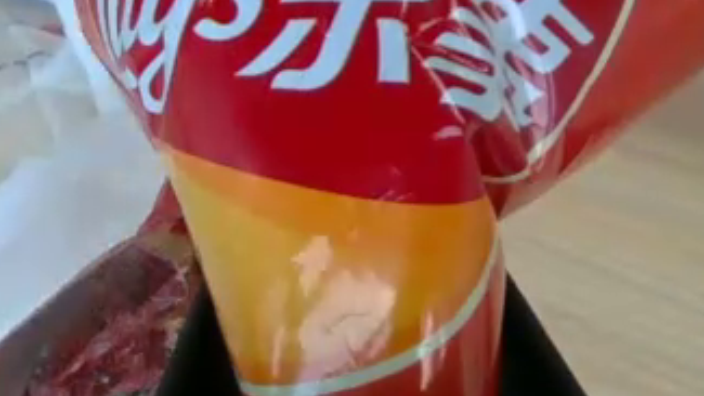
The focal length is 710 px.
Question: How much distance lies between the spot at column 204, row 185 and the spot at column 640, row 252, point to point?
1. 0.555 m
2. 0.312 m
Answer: 2.

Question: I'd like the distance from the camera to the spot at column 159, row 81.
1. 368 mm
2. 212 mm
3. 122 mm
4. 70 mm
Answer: 4.

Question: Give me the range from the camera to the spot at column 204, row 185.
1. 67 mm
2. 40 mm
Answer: 1.

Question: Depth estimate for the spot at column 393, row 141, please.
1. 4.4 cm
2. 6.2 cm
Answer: 2.

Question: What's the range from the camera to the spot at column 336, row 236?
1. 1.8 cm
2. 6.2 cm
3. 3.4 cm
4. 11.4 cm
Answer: 2.

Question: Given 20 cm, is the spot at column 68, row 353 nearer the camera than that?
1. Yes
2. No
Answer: 1.

